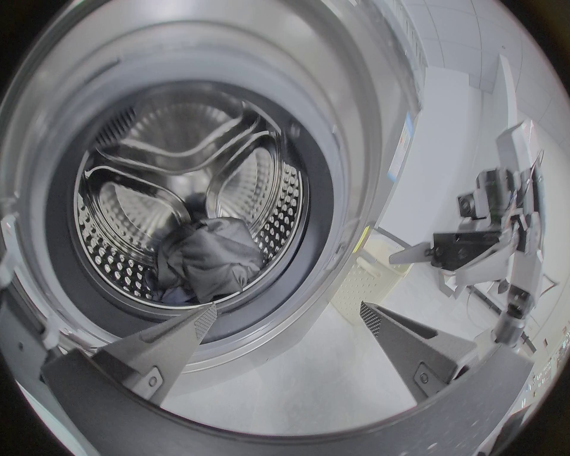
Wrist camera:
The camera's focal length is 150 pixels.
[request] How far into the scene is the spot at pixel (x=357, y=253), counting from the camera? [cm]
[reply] Approximately 29.3 centimeters
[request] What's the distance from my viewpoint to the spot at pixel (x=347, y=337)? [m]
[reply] Approximately 0.556 meters
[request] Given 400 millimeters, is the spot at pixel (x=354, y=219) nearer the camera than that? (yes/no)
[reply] Yes
